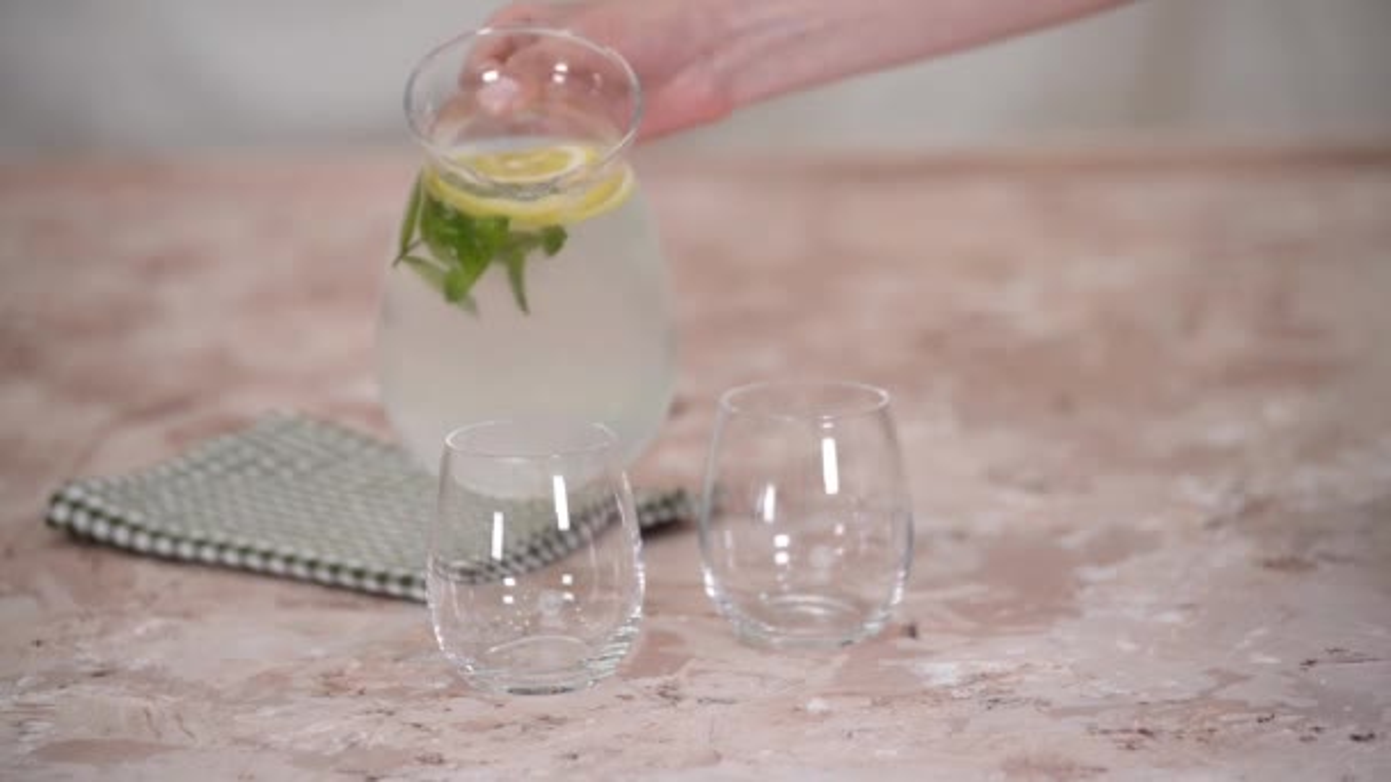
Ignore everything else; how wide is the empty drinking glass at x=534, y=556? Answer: I'd estimate 0.09 m.
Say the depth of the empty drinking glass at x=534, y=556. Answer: That's 1.17 m.
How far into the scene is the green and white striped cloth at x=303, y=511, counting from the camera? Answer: It's about 1.43 m away.
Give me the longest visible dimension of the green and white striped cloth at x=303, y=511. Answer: Estimated 0.31 m.
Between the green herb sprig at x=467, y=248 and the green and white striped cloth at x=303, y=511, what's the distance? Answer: Close to 0.23 m.
